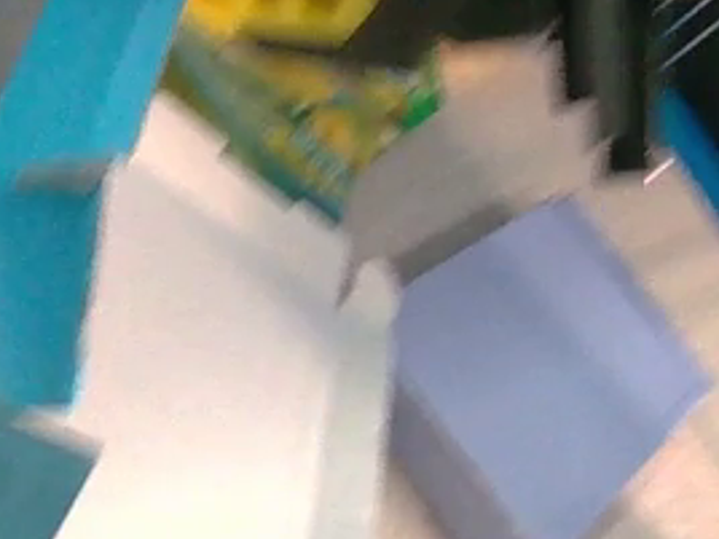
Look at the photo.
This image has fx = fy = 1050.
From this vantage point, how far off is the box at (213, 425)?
37.7 cm
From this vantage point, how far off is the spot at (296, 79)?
51.2 cm
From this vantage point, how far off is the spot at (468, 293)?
50.9 cm
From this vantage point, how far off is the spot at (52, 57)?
16.4 cm
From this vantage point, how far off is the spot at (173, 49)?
48.8 cm
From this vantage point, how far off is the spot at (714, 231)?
75.9 cm
